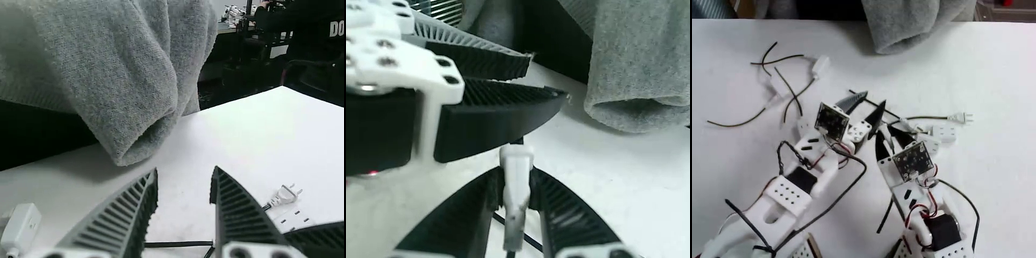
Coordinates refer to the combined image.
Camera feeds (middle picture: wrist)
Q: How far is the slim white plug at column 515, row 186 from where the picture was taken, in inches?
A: around 4.7 inches
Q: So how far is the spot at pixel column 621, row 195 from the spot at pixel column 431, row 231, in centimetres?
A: around 27.8 centimetres
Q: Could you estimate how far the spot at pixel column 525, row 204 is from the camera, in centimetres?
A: around 11.8 centimetres
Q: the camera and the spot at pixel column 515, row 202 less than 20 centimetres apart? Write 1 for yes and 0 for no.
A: 1
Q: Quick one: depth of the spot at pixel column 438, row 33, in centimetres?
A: around 13.5 centimetres
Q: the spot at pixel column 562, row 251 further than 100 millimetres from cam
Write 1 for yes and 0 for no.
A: 0
